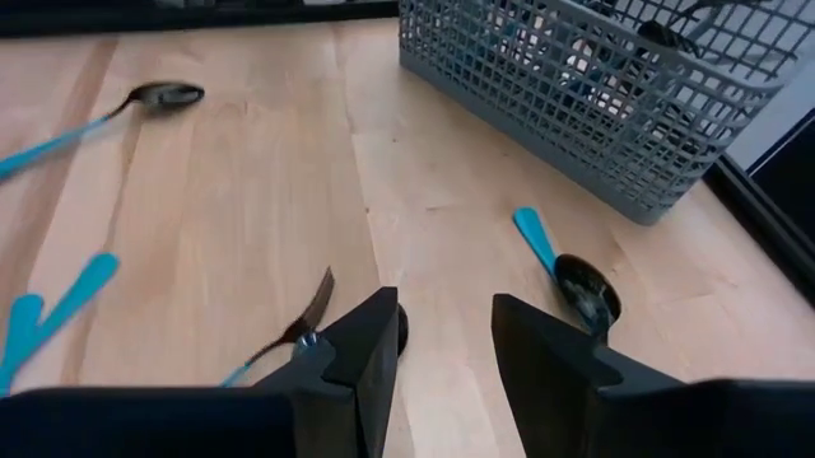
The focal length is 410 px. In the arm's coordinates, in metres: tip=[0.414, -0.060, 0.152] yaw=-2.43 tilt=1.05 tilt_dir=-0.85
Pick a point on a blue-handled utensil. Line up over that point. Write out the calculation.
Blue-handled utensil: pixel (29, 335)
Spot straight below the gripper: (429, 442)
Offset right in the image ≈ -0.248 m
Offset up in the image ≈ 0.055 m
Image right, in the arm's axes = (cos(yaw), sin(yaw)) = (cos(-2.43), sin(-2.43)) = (-0.757, -0.653)
Image up, in the arm's axes = (-sin(yaw), cos(yaw)) = (0.653, -0.757)
Move = offset right · image right + offset up · image up = -0.248 · (-0.757, -0.653) + 0.055 · (0.653, -0.757) = (0.224, 0.120) m
New position = tip + move = (0.414, -0.060) + (0.224, 0.120) = (0.638, 0.060) m
Length of the move = √(0.224² + 0.120²) = 0.254 m
Already lined up (within 0.02 m)? 0.254 ≥ 0.02, so no
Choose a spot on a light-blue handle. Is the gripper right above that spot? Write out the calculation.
Light-blue handle: pixel (527, 222)
Spot straight below the gripper: (429, 442)
Offset right in the image ≈ 0.081 m
Offset up in the image ≈ 0.160 m
Image right, in the arm's axes = (cos(yaw), sin(yaw)) = (cos(-2.43), sin(-2.43)) = (-0.757, -0.653)
Image up, in the arm's axes = (-sin(yaw), cos(yaw)) = (0.653, -0.757)
Move = offset right · image right + offset up · image up = 0.081 · (-0.757, -0.653) + 0.160 · (0.653, -0.757) = (0.043, -0.174) m
New position = tip + move = (0.414, -0.060) + (0.043, -0.174) = (0.457, -0.234) m
Length of the move = √(0.043² + (-0.174)²) = 0.179 m
Lined up (within 0.02 m)? 0.179 ≥ 0.02, so no
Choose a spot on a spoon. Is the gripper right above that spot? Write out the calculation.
Spoon: pixel (166, 97)
Spot straight below the gripper: (429, 442)
Offset right in the image ≈ -0.240 m
Offset up in the image ≈ 0.282 m
Image right, in the arm's axes = (cos(yaw), sin(yaw)) = (cos(-2.43), sin(-2.43)) = (-0.757, -0.653)
Image up, in the arm's axes = (-sin(yaw), cos(yaw)) = (0.653, -0.757)
Move = offset right · image right + offset up · image up = -0.240 · (-0.757, -0.653) + 0.282 · (0.653, -0.757) = (0.366, -0.057) m
New position = tip + move = (0.414, -0.060) + (0.366, -0.057) = (0.780, -0.117) m
Length of the move = √(0.366² + (-0.057)²) = 0.370 m
Lined up (within 0.02 m)? 0.370 ≥ 0.02, so no
